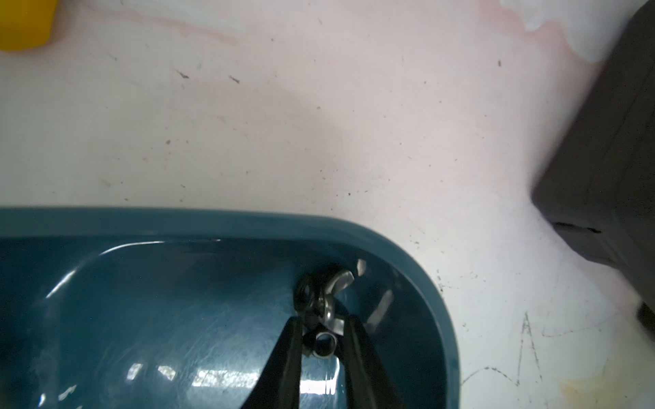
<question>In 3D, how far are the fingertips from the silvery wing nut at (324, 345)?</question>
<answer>Close to 30mm.</answer>
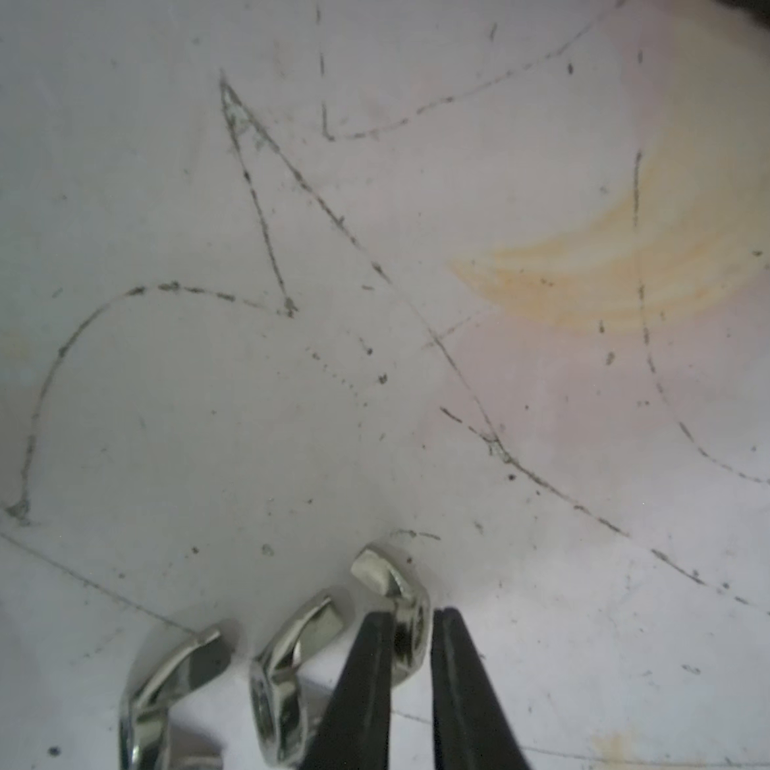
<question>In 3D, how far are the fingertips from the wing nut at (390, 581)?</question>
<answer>Close to 16mm.</answer>
